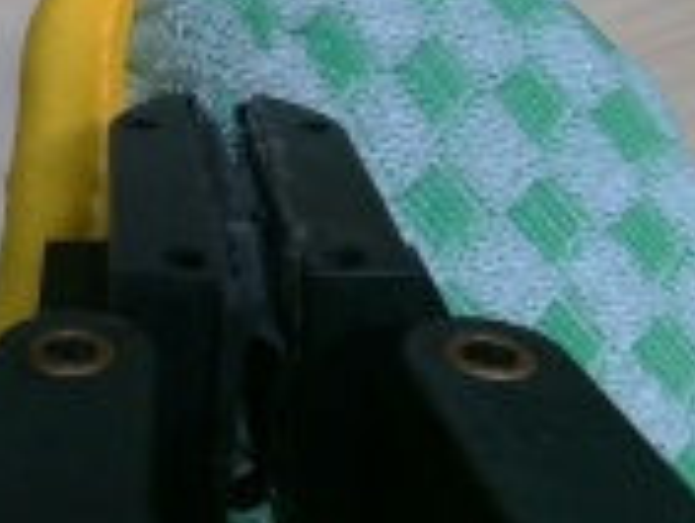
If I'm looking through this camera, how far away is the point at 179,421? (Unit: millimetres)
Somewhere near 82 millimeters.
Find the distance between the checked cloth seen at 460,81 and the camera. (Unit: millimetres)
Its depth is about 147 millimeters.
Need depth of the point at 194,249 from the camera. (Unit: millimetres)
Around 83 millimeters.
